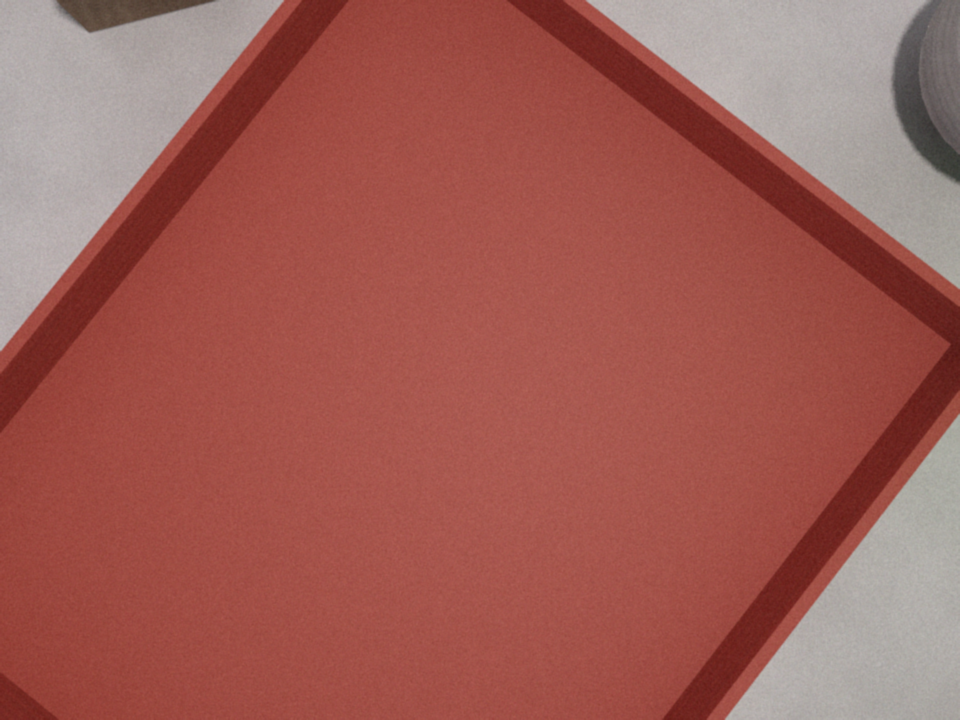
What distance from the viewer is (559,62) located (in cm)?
28.5

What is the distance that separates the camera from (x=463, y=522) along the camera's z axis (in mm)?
280

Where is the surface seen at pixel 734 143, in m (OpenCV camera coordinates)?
(0.061, -0.052, 0.263)

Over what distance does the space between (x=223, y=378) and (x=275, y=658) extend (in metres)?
0.07

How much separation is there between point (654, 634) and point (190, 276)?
151 millimetres

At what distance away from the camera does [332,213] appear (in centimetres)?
28.3

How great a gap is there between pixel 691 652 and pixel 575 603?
3.2 centimetres

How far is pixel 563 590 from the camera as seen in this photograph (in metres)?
0.28

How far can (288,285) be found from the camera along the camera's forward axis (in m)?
0.28

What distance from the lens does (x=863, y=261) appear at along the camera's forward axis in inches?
10.74

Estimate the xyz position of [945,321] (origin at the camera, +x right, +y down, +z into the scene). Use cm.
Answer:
(11.5, -1.0, 27.0)

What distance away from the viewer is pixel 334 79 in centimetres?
28.5

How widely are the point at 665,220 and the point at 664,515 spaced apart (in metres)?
0.08

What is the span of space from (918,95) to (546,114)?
3.88 inches

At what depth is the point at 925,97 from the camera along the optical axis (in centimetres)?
26.5

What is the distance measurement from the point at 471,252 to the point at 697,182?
0.06 meters

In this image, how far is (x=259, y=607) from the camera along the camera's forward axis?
0.914ft

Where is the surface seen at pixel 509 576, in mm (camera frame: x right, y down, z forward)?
(8, 55, 279)
